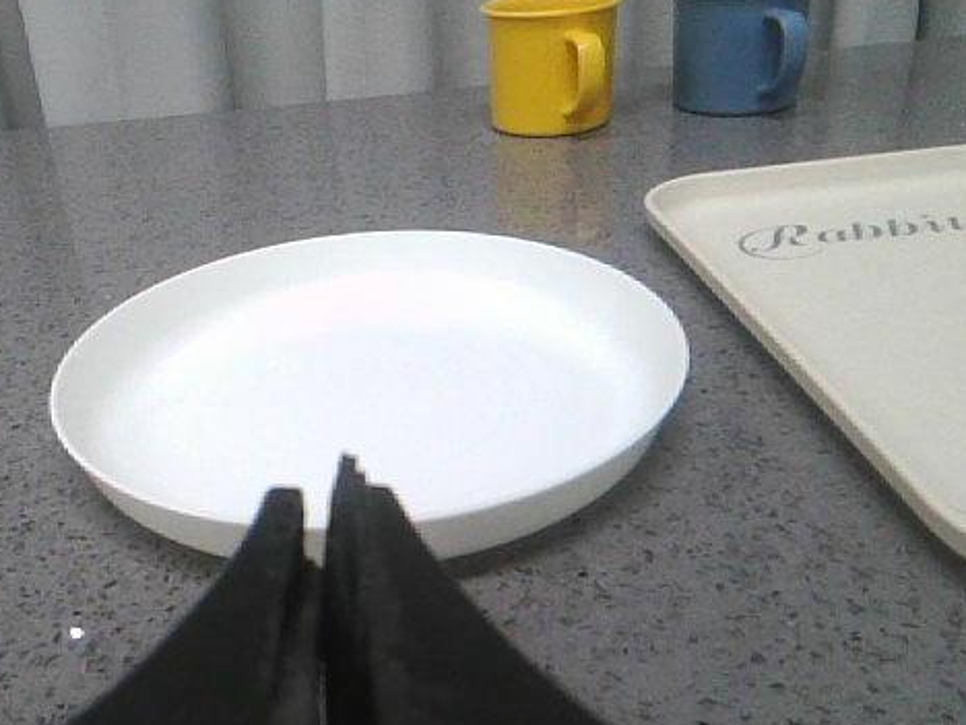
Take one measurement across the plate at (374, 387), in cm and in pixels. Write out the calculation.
Real span ≈ 17.2 cm
Edges: (50, 395), (680, 395)
Span in pixels = 680 - 50 = 630 px
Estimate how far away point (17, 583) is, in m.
0.248
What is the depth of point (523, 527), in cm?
23.6
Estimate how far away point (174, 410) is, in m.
0.317
